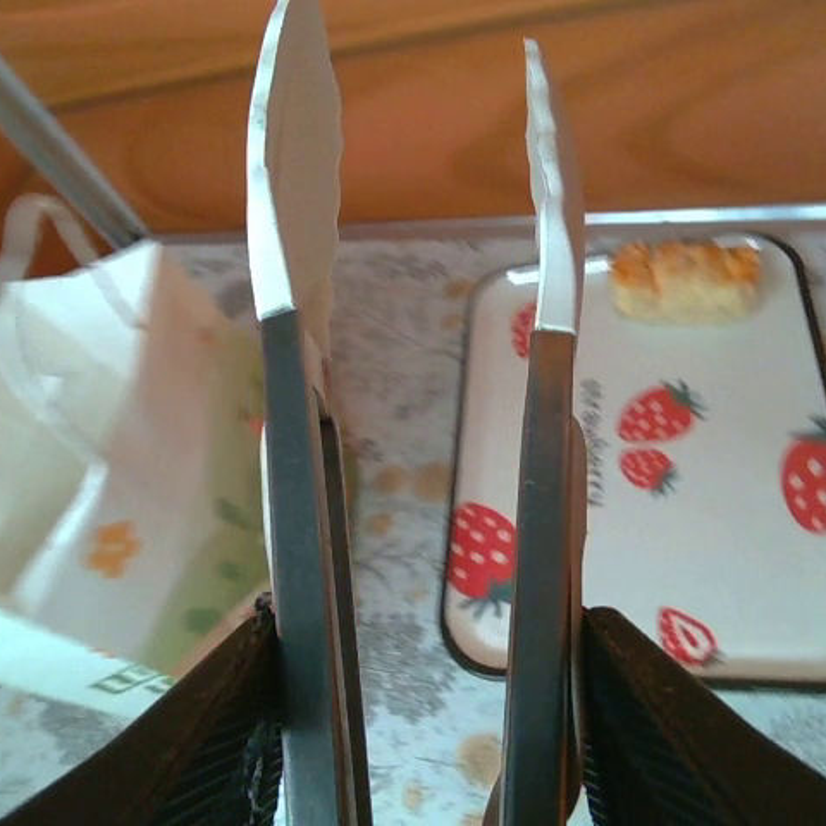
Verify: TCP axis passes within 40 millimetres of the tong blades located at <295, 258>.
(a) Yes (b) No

b

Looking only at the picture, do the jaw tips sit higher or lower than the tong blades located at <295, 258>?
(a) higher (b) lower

b

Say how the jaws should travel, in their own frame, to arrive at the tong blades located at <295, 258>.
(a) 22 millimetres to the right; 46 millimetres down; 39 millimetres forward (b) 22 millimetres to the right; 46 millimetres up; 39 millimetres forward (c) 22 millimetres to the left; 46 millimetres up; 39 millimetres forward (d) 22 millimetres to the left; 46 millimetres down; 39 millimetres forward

c

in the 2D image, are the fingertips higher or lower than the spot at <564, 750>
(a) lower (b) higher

b

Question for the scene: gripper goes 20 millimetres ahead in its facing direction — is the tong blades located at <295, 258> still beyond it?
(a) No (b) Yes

b

